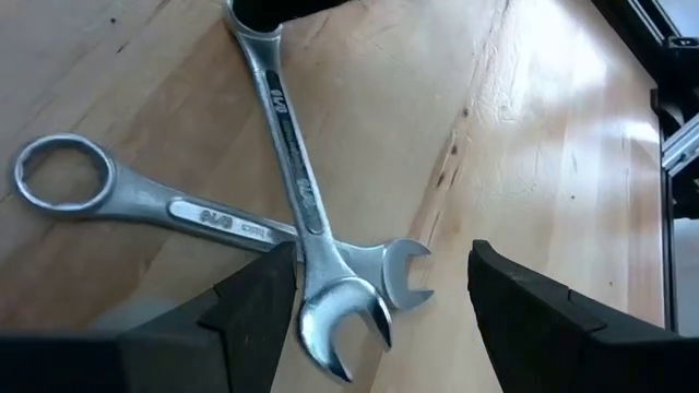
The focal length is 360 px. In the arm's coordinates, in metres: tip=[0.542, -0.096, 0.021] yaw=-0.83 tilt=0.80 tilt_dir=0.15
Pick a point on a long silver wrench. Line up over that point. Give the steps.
Long silver wrench: at (341, 295)
Going straight down, the gripper lands at: (345, 269)
Gap right in the picture ≈ 0.000 m
Gap up in the picture ≈ -0.009 m
Picture right, in the arm's axes = (cos(yaw), sin(yaw)) = (cos(-0.83), sin(-0.83)) = (0.675, -0.738)
Picture up, in the arm's axes = (-sin(yaw), cos(yaw)) = (0.738, 0.675)
Move = gap right * picture right + gap up * picture up = 0.000 * (0.675, -0.738) + (-0.009) * (0.738, 0.675) = (-0.007, -0.006) m
Goal = tip + move = (0.542, -0.096) + (-0.007, -0.006) = (0.535, -0.102) m
Length of the move = sqrt((-0.007)^2 + (-0.006)^2) = 0.009 m
Lined up before the move (within 0.02 m)? 0.009 < 0.02, so yes
